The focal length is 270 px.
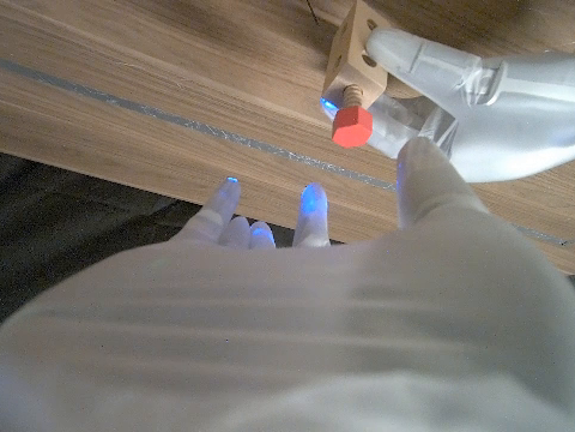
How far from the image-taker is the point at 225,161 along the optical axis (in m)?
0.451

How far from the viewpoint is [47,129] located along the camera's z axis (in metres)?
0.431

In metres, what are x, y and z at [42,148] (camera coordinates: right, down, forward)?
(-0.432, -0.110, 0.481)

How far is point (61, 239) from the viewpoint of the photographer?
1.720ft

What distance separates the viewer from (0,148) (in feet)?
1.629

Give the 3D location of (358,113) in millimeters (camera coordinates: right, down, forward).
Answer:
(43, -57, 163)

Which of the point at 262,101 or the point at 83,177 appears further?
the point at 83,177

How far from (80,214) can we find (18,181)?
0.400ft

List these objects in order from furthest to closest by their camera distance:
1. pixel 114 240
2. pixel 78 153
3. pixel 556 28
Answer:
pixel 114 240 > pixel 78 153 > pixel 556 28

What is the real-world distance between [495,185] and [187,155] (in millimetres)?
502

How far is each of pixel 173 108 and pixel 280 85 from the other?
0.155 metres

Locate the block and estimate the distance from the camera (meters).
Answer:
[355, 43], 0.166 meters

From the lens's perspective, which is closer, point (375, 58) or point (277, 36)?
point (375, 58)

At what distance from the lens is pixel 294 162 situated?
431mm

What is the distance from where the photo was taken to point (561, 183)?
1.312 feet

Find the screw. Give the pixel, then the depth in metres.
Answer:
(350, 124), 0.164 metres

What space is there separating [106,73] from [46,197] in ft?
1.157

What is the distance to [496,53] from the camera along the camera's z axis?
254 millimetres

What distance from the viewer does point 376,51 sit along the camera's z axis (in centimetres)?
16.1
